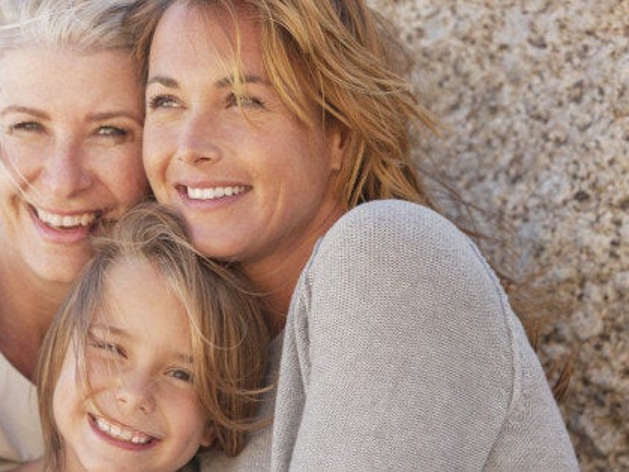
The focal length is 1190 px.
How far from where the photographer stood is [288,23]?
7.69 feet

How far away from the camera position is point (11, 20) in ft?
8.64

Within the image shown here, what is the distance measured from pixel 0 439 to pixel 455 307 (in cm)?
117

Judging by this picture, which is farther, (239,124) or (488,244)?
(488,244)

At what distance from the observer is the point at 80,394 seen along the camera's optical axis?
228 centimetres

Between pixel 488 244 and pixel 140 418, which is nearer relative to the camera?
pixel 140 418

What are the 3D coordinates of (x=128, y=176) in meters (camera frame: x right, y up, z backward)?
(-0.40, 0.13, -2.56)

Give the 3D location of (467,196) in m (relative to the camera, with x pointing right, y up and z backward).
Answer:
(0.37, 0.10, -2.85)

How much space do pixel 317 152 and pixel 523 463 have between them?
79 cm

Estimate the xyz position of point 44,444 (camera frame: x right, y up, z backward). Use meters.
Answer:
(-0.58, -0.45, -2.58)

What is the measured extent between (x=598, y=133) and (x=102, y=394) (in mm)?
1275

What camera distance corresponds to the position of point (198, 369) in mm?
2241

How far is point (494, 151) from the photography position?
9.34 feet

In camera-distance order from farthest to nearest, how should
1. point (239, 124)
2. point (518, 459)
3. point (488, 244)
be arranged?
point (488, 244) → point (239, 124) → point (518, 459)

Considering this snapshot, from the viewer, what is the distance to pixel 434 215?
6.65ft

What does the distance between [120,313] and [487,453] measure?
2.53 feet

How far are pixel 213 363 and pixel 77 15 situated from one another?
822 millimetres

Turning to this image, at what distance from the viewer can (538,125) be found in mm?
2809

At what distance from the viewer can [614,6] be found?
2861 millimetres

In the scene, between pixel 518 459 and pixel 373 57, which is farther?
pixel 373 57

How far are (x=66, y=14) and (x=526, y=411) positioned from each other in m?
1.28

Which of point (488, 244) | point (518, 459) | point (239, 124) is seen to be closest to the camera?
point (518, 459)

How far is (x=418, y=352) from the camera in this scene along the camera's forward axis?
6.09ft
